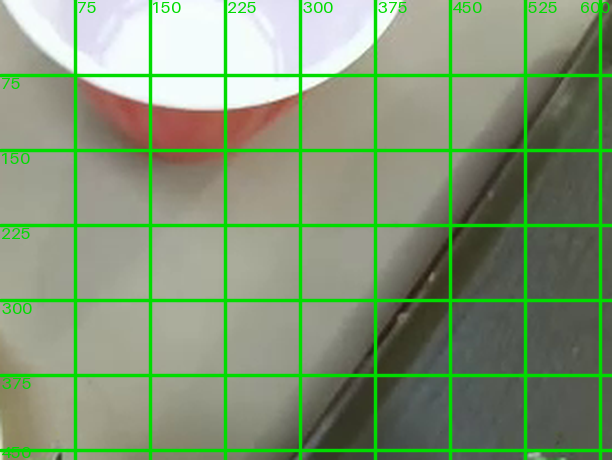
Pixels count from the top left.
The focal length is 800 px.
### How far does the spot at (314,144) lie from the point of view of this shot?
approx. 10.8 in

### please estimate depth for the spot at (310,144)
approx. 10.8 in

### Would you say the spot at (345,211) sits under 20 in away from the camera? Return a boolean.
true

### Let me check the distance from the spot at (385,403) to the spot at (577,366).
approx. 2.9 in

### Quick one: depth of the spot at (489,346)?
approx. 10.5 in

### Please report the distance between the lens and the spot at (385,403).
approx. 10.1 in

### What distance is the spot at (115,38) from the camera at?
approx. 10.4 in

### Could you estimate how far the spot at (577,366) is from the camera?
approx. 10.7 in

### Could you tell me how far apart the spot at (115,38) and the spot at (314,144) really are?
approx. 3.1 in

